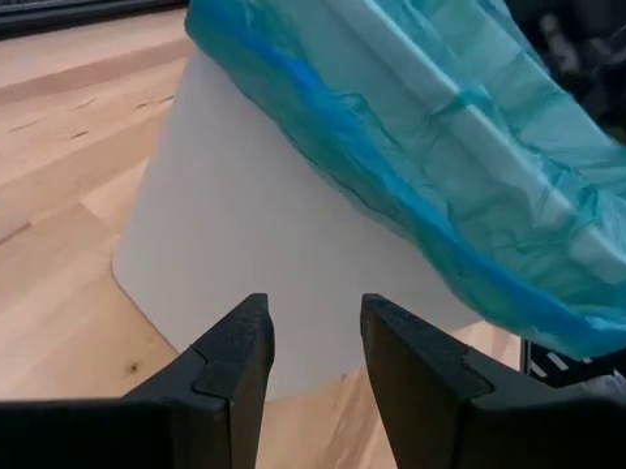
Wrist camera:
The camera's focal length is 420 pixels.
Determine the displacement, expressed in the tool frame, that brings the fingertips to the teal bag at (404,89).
right 31 millimetres, up 54 millimetres and forward 52 millimetres
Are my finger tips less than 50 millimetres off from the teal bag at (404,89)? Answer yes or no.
no
